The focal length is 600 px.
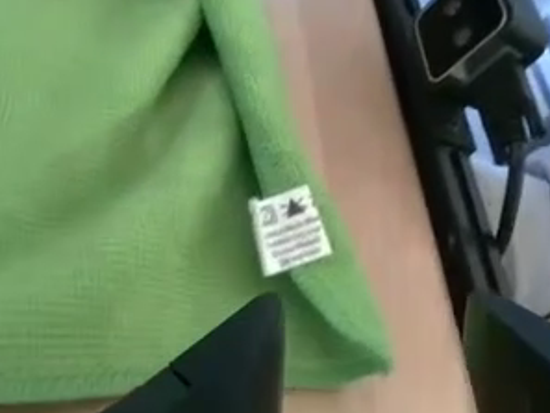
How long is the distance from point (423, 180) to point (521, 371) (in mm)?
174

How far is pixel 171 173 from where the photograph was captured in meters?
0.180

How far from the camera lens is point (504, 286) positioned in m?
0.220

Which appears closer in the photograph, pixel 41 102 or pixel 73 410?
pixel 73 410

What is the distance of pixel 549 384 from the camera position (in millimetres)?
69

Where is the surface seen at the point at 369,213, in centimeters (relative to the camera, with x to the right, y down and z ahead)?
(3.4, 0.3, 21.3)

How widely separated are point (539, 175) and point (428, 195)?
550 millimetres

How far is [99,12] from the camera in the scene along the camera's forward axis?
201 millimetres

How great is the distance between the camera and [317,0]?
0.274 metres

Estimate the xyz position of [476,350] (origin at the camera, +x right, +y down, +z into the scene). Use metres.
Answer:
(0.031, 0.022, 0.090)

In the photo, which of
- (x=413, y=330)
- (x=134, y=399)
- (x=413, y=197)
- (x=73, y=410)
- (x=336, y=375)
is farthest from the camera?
(x=413, y=197)

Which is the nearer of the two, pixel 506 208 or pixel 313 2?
pixel 506 208

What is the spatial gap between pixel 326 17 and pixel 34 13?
0.426 feet

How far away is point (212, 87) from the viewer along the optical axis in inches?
8.13

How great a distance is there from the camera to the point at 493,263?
22.5cm

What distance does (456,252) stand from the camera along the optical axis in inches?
8.79

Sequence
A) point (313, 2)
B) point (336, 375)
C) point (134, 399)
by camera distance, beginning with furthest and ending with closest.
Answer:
point (313, 2) > point (336, 375) > point (134, 399)

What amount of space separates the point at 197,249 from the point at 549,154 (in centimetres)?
68.3

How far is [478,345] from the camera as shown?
89 mm

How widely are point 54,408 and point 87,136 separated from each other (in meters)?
0.076

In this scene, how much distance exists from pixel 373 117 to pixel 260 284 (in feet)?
0.343

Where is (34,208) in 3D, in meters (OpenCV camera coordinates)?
(-0.059, 0.001, 0.153)
